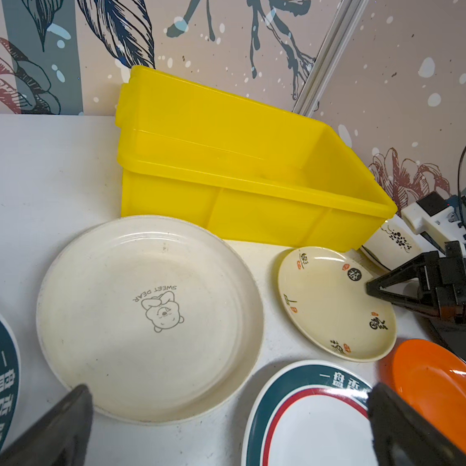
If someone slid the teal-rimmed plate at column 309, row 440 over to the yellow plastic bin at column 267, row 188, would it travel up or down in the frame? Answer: Up.
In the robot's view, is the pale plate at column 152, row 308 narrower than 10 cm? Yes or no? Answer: No.
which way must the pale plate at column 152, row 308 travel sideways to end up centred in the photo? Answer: Right.
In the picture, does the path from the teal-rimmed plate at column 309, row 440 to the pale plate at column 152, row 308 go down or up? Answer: Up.
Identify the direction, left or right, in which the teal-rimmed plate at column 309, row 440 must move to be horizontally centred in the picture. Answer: Left.
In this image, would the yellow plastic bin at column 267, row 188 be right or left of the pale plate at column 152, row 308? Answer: Right.
